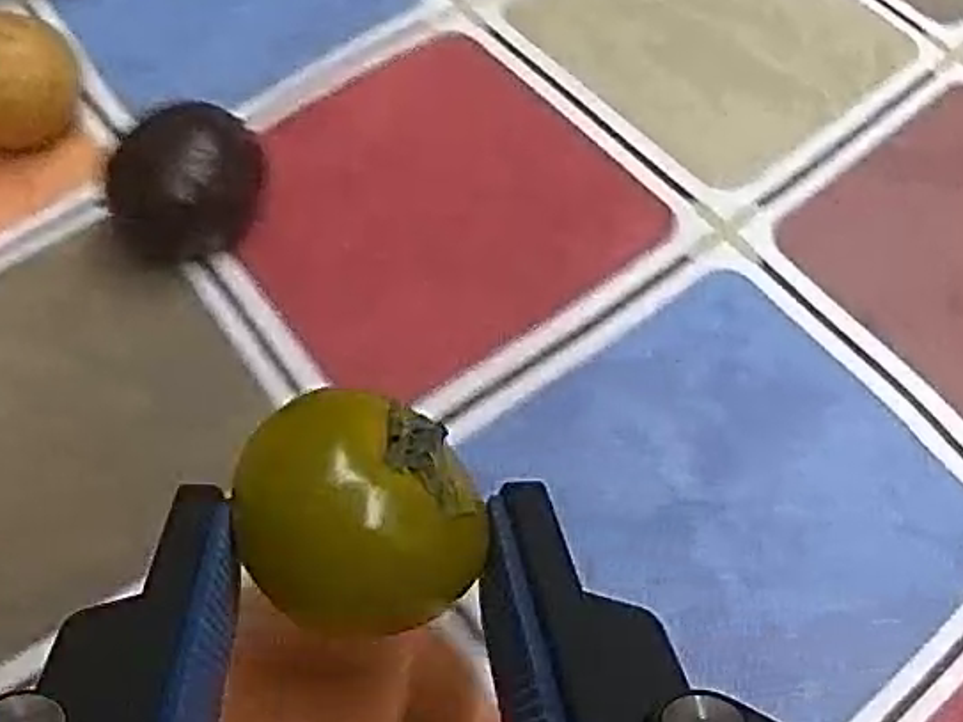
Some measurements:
Q1. Which way sideways should the dark fruit near [188, 162] move so that it sits halfway across the photo horizontally?
A1. right

Q2. Is the dark fruit near [188, 162] narrow enough to fit in a gripper that opens to 10 millimetres? (Y/N)
A2. N

